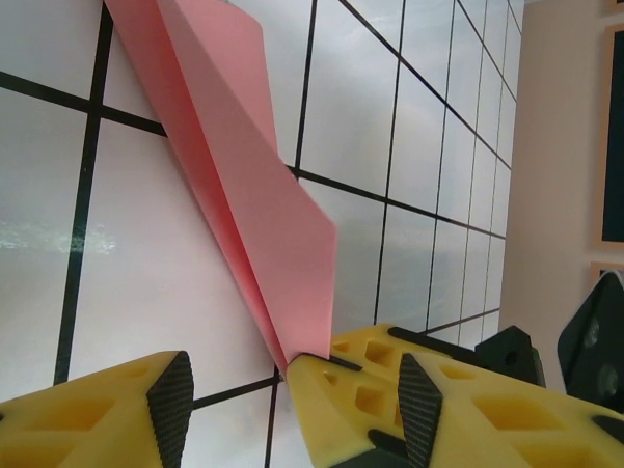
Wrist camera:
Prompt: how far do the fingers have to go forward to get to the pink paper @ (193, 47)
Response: 7.8 centimetres

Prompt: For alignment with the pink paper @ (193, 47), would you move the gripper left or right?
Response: left

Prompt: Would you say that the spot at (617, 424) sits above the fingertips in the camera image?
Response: no

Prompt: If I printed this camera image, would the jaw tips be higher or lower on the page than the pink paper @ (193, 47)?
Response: lower

